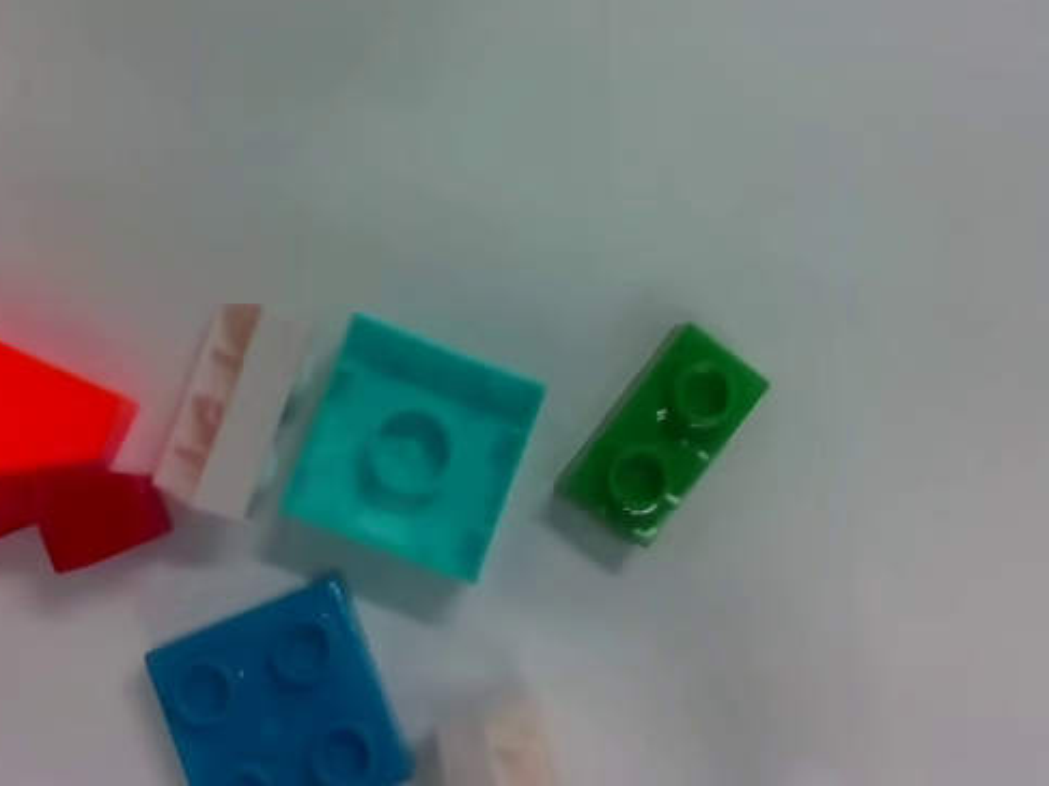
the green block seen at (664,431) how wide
1.6 cm
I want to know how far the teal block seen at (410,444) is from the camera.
19.9 cm
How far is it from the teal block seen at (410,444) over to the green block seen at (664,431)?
3.8 cm
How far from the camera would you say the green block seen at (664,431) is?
19.8 cm
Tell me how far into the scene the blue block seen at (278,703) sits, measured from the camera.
19.4 cm
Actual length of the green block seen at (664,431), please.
3.3 cm
